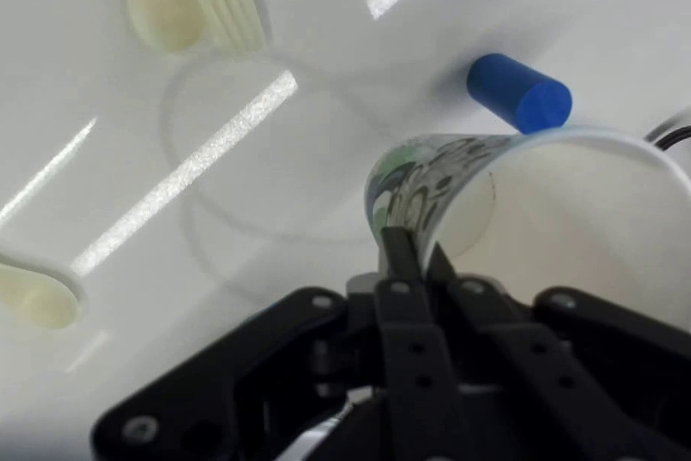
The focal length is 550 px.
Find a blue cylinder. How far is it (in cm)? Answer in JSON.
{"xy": [515, 90], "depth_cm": 27.5}
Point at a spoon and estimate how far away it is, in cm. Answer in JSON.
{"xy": [33, 294], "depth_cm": 32.9}
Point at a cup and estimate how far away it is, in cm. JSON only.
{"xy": [555, 207], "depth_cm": 20.0}
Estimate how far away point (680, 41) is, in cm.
33.1
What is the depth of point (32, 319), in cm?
33.4
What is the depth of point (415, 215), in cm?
16.5
